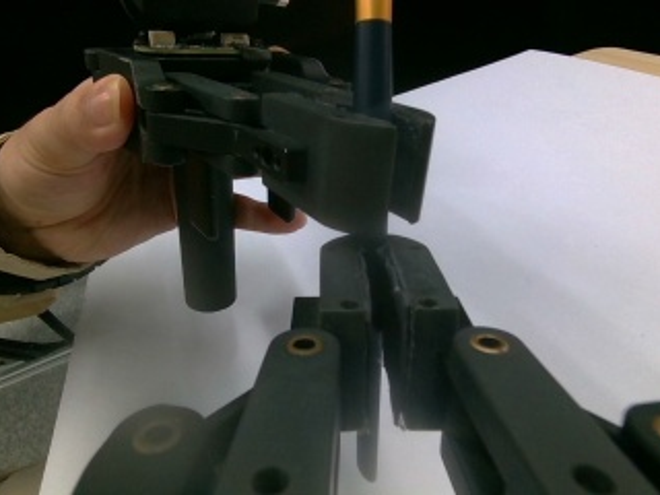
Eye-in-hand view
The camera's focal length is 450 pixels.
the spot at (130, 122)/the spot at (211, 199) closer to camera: the spot at (130, 122)
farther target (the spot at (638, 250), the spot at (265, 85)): the spot at (638, 250)
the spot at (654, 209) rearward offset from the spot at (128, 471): 21 cm
